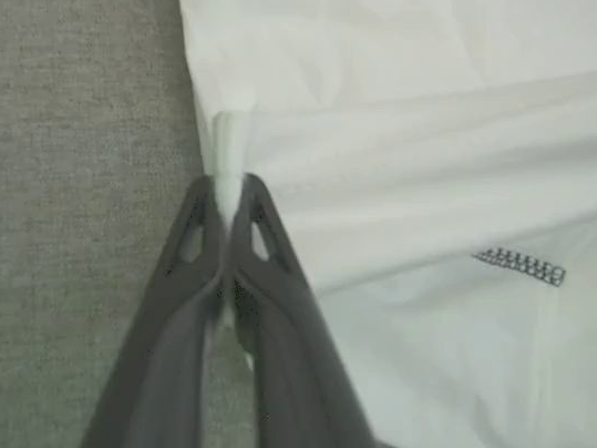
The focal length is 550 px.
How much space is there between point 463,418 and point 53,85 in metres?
0.154

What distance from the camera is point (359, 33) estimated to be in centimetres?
17.6

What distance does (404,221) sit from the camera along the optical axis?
16.1cm

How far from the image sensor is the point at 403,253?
159 millimetres

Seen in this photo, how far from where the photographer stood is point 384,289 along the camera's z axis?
0.165 metres

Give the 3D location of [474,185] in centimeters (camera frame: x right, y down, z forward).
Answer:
(5.2, -1.2, 17.5)

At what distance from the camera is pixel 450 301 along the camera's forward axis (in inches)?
6.82

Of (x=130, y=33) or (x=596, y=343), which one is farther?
(x=596, y=343)

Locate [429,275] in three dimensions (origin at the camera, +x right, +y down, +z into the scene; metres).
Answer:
(0.038, 0.014, 0.172)

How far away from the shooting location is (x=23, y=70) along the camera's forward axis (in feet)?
0.476

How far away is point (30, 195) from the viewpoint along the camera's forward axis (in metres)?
0.140

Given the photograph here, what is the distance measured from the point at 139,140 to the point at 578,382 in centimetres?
15.2

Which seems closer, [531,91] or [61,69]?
[61,69]

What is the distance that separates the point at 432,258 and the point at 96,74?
4.41 inches

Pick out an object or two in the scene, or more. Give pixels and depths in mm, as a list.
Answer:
- garment (496, 52): 196 mm

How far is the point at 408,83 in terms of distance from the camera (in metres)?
0.179

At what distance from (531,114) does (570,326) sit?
0.067m
